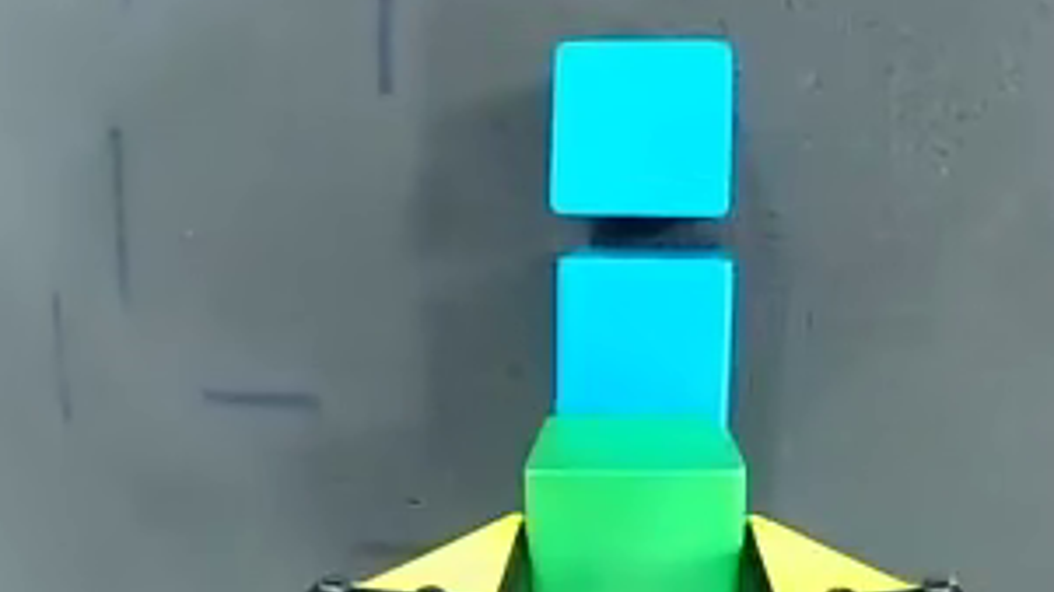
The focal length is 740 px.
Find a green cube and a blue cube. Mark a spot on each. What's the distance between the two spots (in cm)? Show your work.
Green cube: at (635, 502), depth ~ 9.5 cm
Blue cube: at (642, 106), depth ~ 12.1 cm
Gap in the image plane ~ 5.8 cm
Depth gap = 12.1 - 9.5 = 2.6 cm
Distance = sqrt(gap in the image plane**2 + depth gap**2) = sqrt(5.8**2 + 2.6**2) = 6.4 cm
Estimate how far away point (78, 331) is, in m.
0.165
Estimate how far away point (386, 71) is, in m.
0.155
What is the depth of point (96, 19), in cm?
16.1
